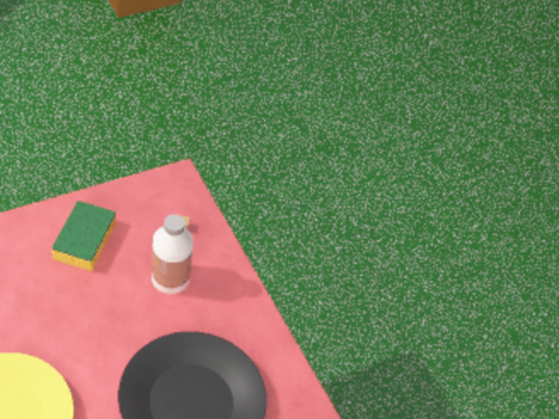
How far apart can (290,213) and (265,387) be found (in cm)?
119.3

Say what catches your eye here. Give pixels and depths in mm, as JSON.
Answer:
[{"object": "plate", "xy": [2, 416], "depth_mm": 1110}, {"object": "sponge", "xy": [84, 235], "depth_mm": 1291}, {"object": "bottle", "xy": [172, 256], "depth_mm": 1210}]

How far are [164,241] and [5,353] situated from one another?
0.28 meters

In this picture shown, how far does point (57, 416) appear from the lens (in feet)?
3.66

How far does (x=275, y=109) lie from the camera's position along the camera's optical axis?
260.3 cm

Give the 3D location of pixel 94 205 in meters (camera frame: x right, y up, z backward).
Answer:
(-0.299, 0.007, -1.333)

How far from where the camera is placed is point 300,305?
7.081ft

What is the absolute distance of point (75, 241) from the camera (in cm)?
128.3

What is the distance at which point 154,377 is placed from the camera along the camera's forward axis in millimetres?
1183

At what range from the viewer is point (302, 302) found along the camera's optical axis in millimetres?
2166

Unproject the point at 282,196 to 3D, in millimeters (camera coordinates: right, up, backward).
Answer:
(5, 35, -2384)

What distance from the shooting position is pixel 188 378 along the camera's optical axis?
3.910 feet

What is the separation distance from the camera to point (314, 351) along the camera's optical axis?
207.7 cm
